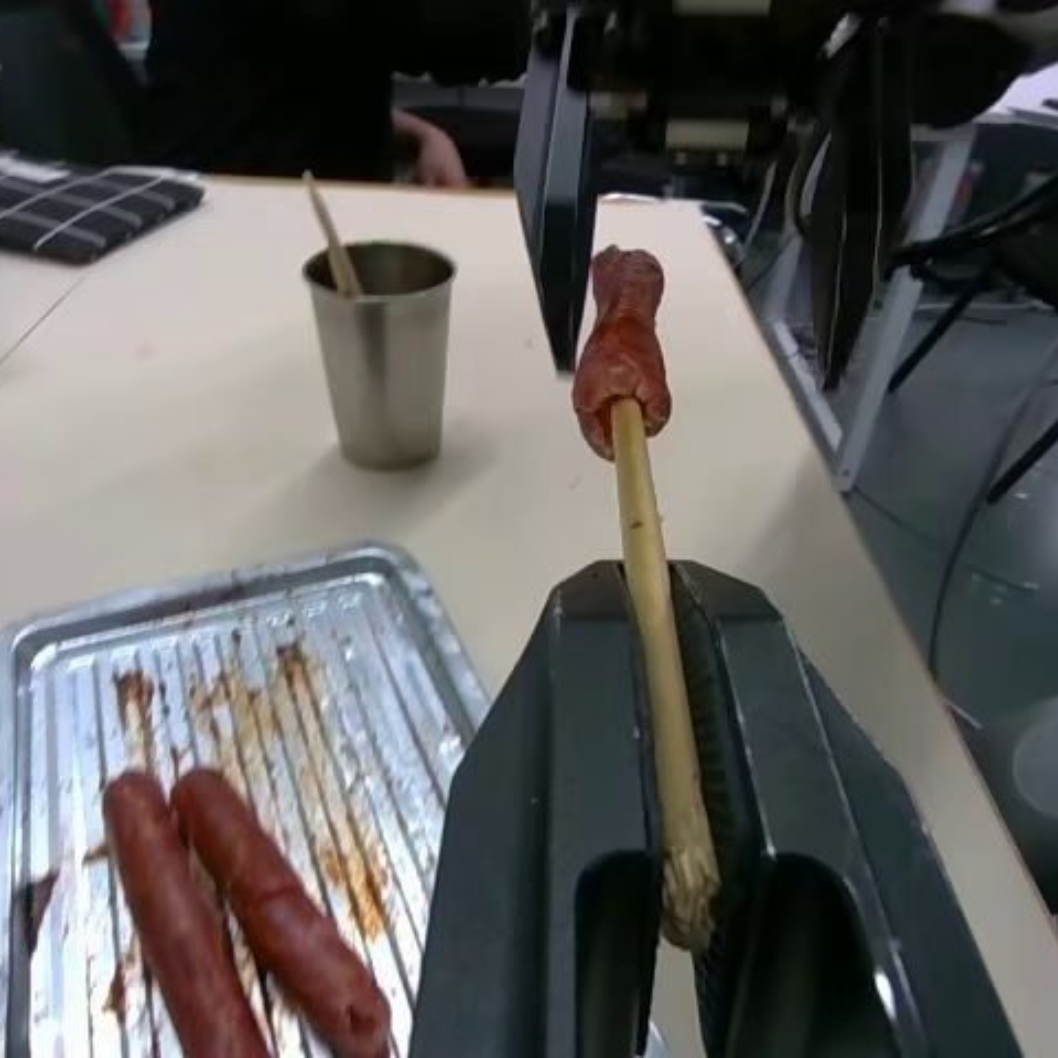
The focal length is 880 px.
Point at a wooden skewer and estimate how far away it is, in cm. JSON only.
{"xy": [640, 505], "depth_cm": 10.3}
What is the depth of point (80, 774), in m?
0.247
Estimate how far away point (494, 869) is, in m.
0.059
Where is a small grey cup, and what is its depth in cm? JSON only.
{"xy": [389, 347], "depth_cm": 35.5}
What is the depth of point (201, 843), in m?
0.224
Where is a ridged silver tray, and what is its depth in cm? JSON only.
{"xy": [34, 730], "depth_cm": 26.0}
